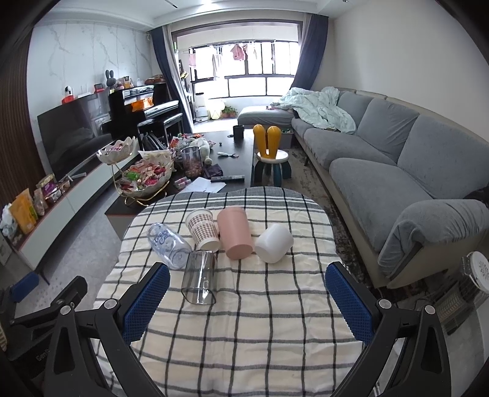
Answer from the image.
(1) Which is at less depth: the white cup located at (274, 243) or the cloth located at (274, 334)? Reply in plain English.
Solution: Checking the white cup located at (274, 243) against the cloth located at (274, 334), the one with less depth is the cloth.
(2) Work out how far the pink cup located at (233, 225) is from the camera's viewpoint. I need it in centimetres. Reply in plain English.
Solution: The pink cup located at (233, 225) sits 40.7 centimetres from the camera.
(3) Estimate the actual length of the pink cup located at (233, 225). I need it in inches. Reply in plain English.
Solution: In real life, the pink cup located at (233, 225) is about 4.7 inches long.
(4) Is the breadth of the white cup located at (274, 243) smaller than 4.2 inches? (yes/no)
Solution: Yes
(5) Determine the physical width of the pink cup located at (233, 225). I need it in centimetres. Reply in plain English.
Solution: The pink cup located at (233, 225) has a width of 6.5 centimetres.
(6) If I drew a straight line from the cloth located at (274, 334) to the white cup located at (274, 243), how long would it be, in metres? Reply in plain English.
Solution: Going straight from the cloth located at (274, 334) to the white cup located at (274, 243) covers 0.177 metres.
